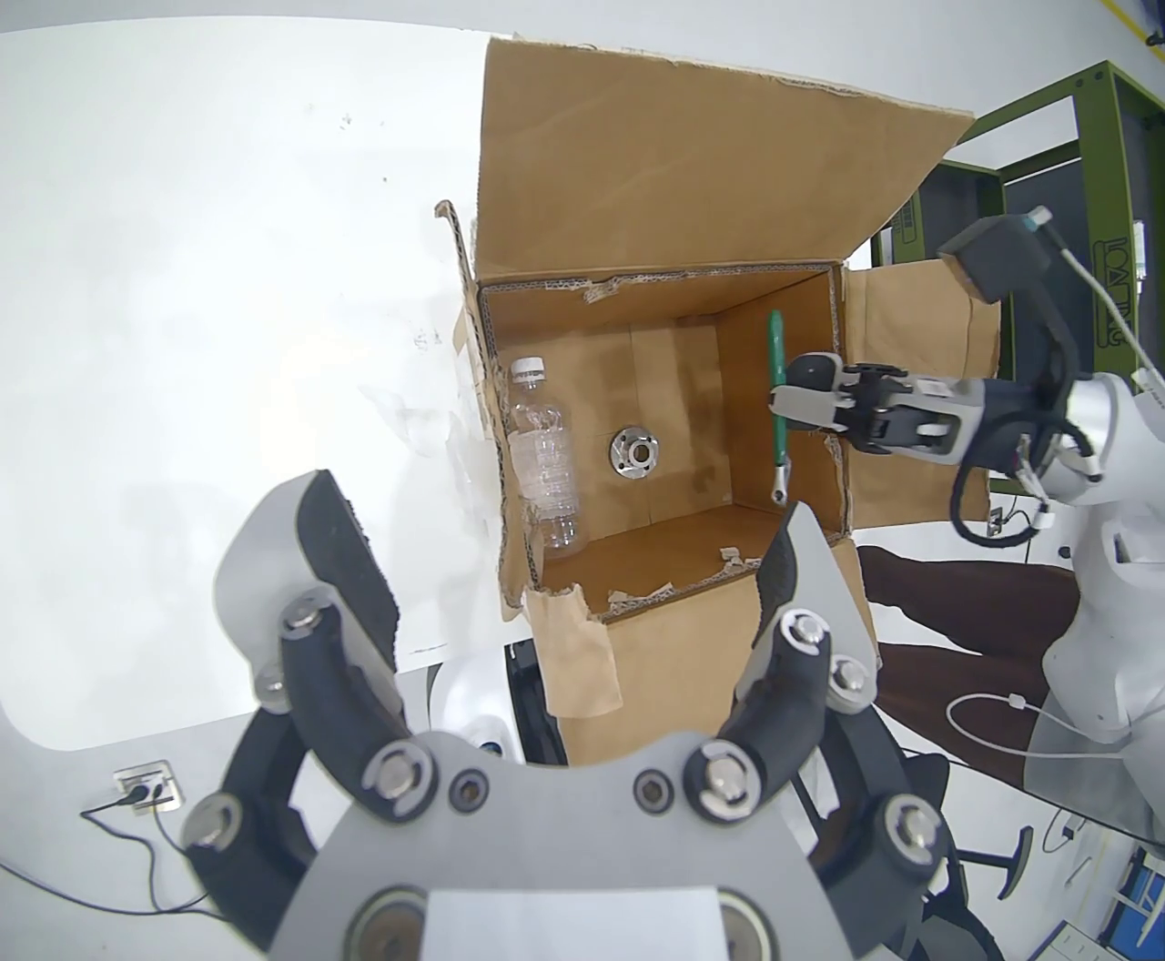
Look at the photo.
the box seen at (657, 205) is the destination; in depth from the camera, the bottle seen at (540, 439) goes closer
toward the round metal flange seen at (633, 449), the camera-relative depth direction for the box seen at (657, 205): farther
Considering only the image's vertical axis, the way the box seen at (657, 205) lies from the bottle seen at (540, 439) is up.
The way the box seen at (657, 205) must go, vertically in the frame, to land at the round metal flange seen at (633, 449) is down.
